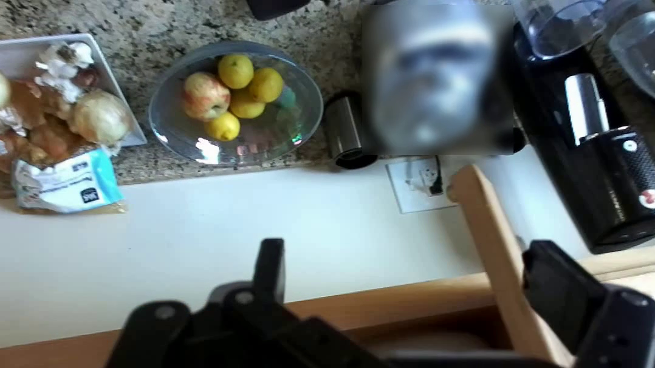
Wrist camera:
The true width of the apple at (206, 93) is 79 millimeters.
